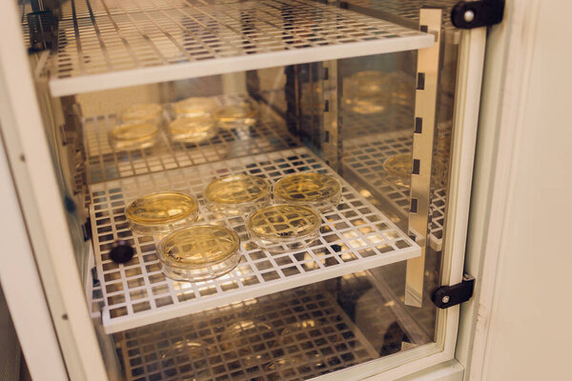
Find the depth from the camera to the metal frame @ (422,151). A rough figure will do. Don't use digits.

eighty-six centimetres

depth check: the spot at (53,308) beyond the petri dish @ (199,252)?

no

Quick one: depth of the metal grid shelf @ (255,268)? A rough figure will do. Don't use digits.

eighty-eight centimetres

